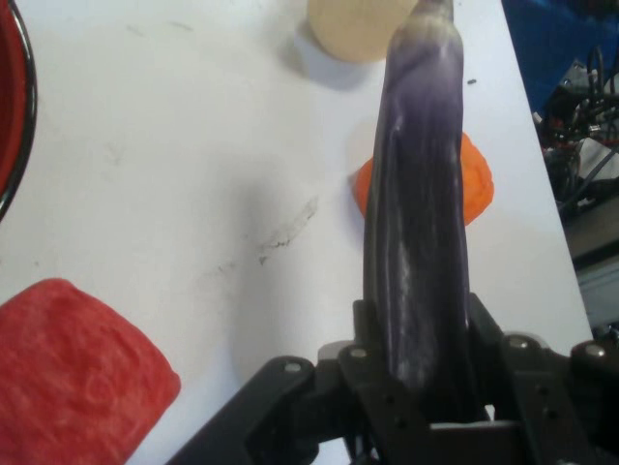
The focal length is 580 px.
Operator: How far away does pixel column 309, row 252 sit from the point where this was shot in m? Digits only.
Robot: 0.295
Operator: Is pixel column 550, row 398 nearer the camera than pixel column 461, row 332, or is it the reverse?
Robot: pixel column 550, row 398
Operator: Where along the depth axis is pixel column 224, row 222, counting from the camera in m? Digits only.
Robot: 0.282
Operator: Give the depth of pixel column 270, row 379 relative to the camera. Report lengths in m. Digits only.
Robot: 0.130
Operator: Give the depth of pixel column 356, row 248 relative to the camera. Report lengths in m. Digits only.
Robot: 0.307
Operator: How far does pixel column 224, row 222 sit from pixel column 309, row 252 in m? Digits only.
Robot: 0.046
